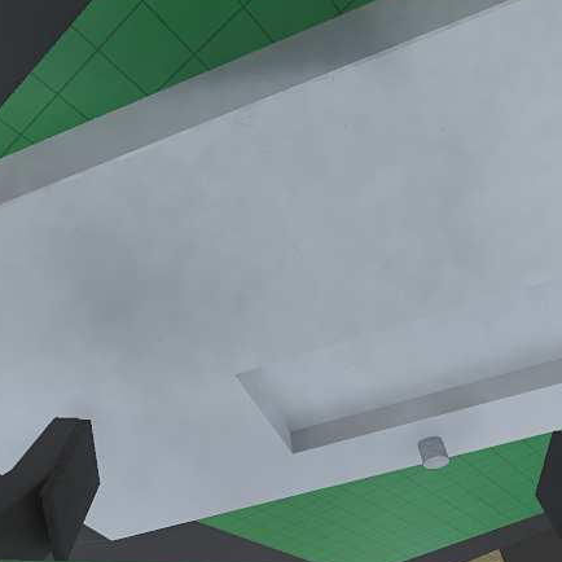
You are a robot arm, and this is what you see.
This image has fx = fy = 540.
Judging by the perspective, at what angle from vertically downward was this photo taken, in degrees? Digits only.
44
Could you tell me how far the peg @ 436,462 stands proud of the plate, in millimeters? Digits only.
7
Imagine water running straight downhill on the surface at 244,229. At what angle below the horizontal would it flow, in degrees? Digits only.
0
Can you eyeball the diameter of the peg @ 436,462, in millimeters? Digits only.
8
